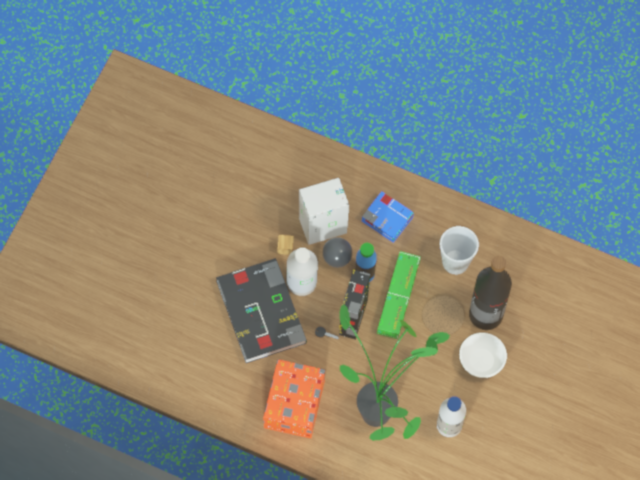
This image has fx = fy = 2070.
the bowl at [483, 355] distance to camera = 4.50m
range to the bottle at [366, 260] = 4.46m
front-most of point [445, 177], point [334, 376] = Point [334, 376]
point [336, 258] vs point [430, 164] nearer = Point [336, 258]
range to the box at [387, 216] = 4.59m
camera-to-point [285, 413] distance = 4.36m
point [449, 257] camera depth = 4.58m
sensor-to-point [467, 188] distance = 5.60m
